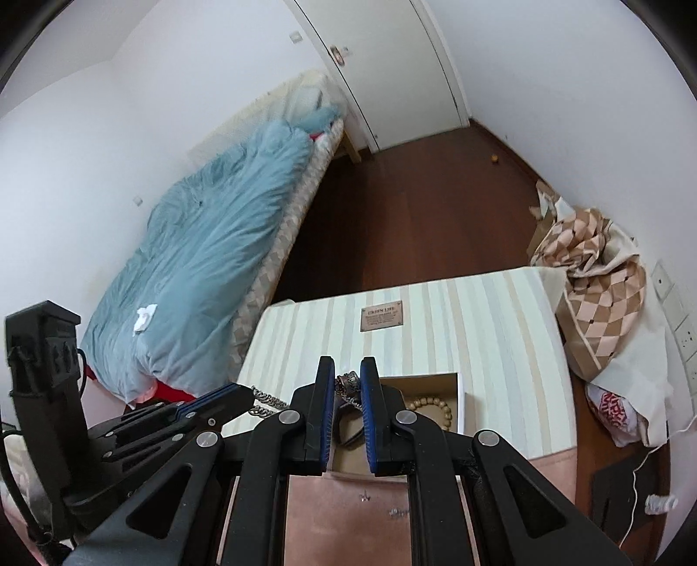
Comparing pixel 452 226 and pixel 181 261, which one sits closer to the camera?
pixel 181 261

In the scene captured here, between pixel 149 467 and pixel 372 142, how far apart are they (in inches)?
97.86

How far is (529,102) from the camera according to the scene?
73.2cm

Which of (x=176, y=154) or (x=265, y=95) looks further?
(x=176, y=154)

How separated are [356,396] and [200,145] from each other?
282.5 centimetres

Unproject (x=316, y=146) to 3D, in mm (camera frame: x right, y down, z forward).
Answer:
(-166, -828, 1317)

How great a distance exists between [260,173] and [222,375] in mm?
804

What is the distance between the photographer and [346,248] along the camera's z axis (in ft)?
4.572

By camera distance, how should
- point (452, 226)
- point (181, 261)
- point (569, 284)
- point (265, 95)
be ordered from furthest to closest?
point (265, 95), point (452, 226), point (181, 261), point (569, 284)

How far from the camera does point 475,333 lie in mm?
355

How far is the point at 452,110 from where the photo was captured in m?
1.727

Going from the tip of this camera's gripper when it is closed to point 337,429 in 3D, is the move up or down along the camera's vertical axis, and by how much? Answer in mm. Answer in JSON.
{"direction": "down", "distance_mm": 150}

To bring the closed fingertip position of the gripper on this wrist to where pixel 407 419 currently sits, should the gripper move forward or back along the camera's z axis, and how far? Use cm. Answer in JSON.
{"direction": "back", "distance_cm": 5.3}

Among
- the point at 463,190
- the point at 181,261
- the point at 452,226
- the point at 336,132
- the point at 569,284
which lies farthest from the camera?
the point at 336,132

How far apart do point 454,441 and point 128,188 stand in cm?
268.4

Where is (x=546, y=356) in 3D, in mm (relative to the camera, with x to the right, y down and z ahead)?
(268, 81, 280)

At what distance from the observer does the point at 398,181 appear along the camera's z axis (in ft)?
5.365

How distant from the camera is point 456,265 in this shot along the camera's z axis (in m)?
1.020

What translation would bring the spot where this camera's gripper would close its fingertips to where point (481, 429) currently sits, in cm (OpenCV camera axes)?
(16.4, 12.6, 14.2)

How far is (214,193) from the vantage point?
5.009ft

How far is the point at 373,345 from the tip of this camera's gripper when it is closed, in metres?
0.299

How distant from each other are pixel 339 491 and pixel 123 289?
1610 mm

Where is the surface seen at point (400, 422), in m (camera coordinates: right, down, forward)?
(0.017, 0.039, 0.075)

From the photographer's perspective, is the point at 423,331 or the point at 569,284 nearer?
the point at 423,331

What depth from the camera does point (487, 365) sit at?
1.042ft

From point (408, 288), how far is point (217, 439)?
16.88 inches

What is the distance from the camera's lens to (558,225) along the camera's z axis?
580 mm
